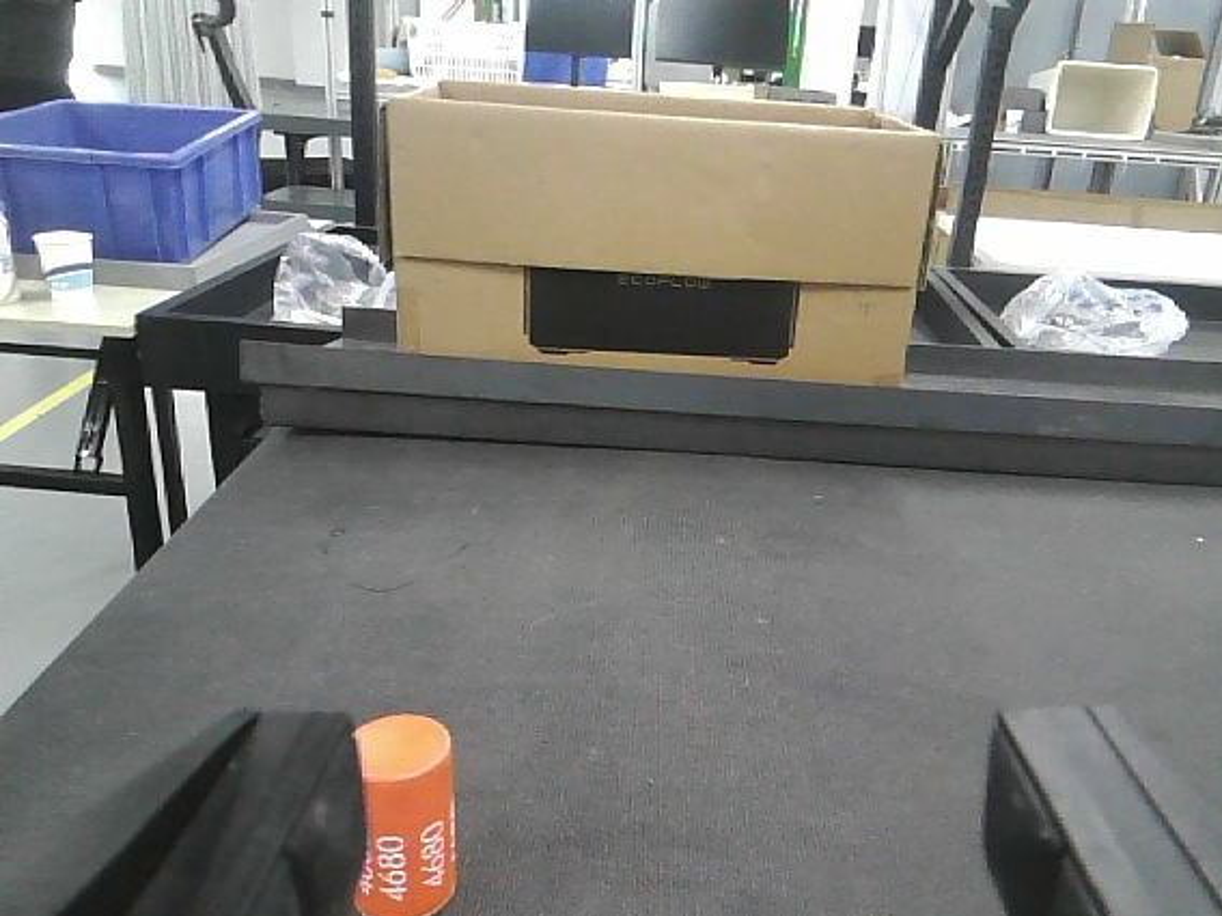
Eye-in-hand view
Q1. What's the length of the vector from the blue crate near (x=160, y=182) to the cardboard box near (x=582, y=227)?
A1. ~79.7 centimetres

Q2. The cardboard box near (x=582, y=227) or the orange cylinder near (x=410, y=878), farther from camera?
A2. the cardboard box

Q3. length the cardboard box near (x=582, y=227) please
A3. ~45.3 centimetres

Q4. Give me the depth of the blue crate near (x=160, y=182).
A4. ~140.5 centimetres

